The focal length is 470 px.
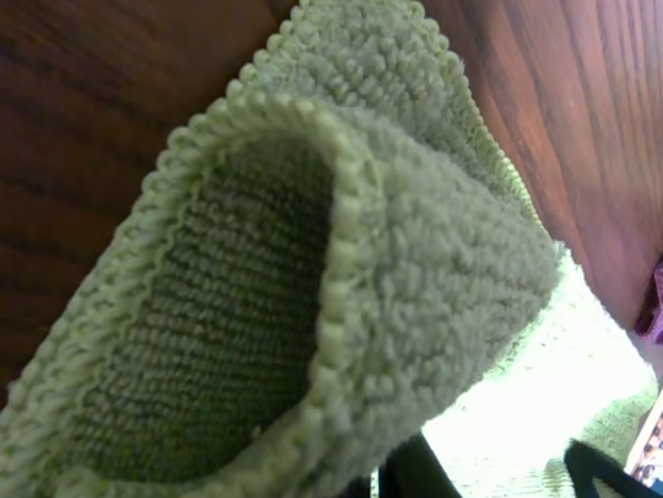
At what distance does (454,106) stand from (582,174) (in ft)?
0.29

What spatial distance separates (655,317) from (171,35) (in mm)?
373

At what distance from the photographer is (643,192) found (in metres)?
0.20

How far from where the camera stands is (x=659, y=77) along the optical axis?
16.0 centimetres

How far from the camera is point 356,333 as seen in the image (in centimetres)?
4.6

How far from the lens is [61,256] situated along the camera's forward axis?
5.1cm

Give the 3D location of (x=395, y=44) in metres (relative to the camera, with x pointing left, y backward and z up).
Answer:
(-0.009, -0.064, 0.028)

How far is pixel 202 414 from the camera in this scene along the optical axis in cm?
6.3

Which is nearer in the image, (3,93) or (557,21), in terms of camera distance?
(3,93)

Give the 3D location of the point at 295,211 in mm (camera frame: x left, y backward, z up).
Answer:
(4, -60, 5)

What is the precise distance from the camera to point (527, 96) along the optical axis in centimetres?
10.1

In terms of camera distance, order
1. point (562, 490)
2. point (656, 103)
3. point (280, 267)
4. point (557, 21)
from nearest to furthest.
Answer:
point (280, 267) < point (557, 21) < point (656, 103) < point (562, 490)

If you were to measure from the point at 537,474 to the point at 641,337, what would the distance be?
181 millimetres

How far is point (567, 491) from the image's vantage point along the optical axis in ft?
0.76

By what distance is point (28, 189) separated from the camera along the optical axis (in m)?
0.05

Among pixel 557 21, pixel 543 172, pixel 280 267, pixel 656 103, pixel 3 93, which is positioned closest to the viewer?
pixel 3 93

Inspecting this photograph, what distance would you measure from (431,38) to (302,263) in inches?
1.48

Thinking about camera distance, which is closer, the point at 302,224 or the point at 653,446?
the point at 302,224

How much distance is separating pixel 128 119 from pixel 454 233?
0.127ft

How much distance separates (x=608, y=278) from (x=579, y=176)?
0.10 meters

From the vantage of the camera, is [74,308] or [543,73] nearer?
[74,308]

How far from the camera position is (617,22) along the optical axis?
118 millimetres

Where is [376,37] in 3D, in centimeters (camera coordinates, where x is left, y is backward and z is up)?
(-0.6, -6.2, 2.8)
